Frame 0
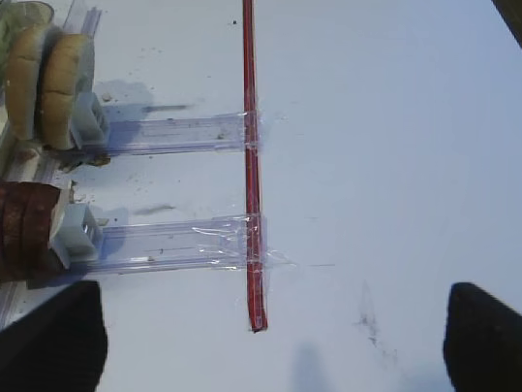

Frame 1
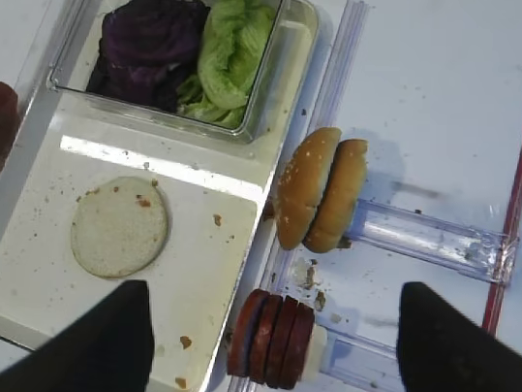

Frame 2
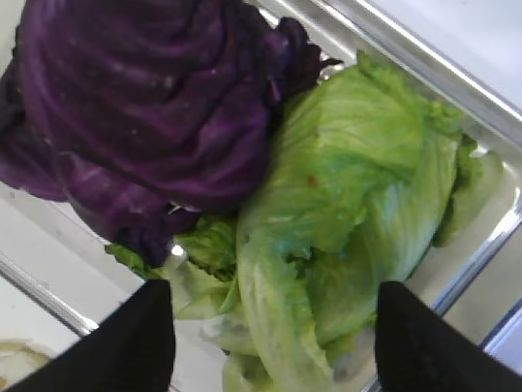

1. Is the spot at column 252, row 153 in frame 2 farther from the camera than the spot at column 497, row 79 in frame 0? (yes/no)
No
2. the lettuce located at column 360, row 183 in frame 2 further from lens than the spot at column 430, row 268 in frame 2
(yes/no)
No
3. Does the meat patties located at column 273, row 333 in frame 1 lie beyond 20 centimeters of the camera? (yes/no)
Yes
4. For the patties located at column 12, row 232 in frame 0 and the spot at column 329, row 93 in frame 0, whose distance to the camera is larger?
spot at column 329, row 93 in frame 0
